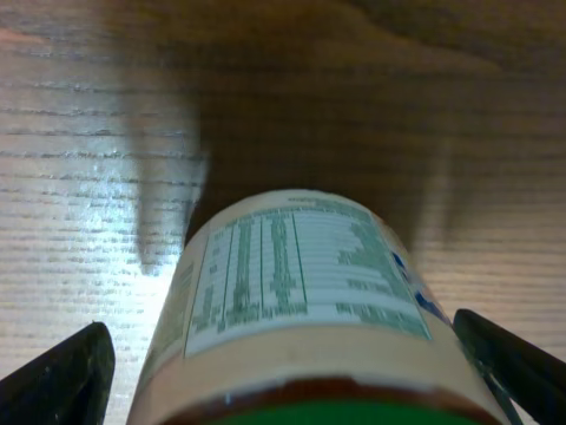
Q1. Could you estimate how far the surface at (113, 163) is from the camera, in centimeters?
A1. 9.5 centimeters

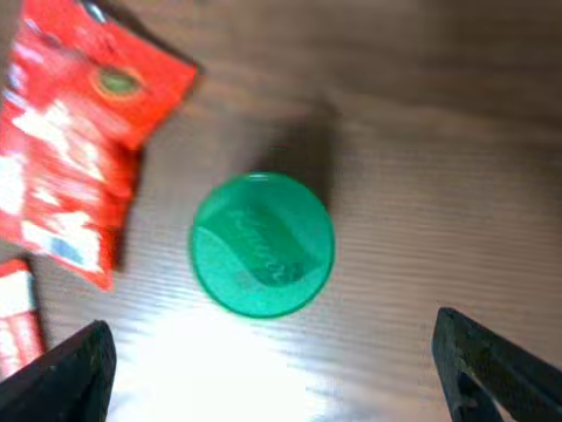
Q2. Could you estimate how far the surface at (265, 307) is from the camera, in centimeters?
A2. 16.5 centimeters

